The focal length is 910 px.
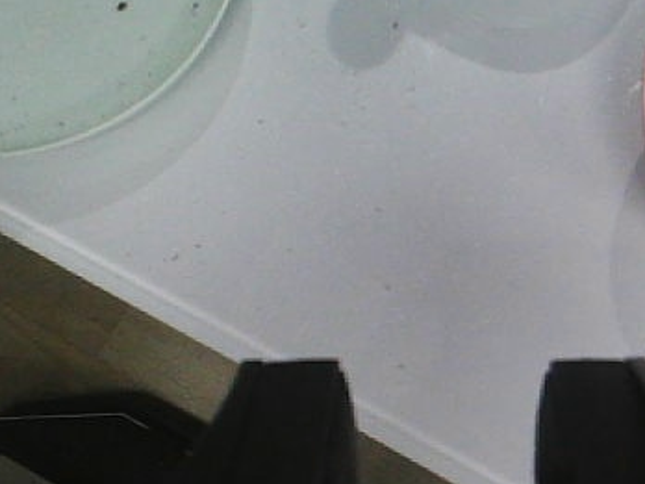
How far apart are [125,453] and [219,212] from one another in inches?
29.73

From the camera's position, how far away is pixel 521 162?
347mm

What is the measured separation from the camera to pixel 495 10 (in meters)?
0.360

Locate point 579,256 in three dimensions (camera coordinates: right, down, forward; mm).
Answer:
(97, 6, 338)

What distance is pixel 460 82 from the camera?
0.356 metres

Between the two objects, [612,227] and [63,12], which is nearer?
[612,227]

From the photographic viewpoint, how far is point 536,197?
0.344 meters

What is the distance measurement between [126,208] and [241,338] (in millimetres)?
67

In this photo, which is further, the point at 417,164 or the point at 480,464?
the point at 417,164

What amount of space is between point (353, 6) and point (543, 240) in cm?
12.2

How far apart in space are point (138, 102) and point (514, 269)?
0.502 feet

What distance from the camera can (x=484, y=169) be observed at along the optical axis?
34.8 cm

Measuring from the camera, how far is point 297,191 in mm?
354

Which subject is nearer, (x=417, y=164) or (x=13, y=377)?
(x=417, y=164)

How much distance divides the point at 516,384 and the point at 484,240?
5.5 centimetres

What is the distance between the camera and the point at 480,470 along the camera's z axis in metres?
0.328

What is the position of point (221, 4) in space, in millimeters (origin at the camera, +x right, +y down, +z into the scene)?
(-39, -91, 352)

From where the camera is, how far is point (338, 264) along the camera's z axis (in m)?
0.347

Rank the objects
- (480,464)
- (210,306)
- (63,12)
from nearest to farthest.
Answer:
(480,464), (210,306), (63,12)

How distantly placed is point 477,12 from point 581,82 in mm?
51

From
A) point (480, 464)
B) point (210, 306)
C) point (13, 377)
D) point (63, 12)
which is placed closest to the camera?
point (480, 464)

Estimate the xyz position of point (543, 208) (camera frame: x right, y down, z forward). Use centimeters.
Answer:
(8.5, -1.3, 34.3)

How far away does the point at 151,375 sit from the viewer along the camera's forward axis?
3.828 ft
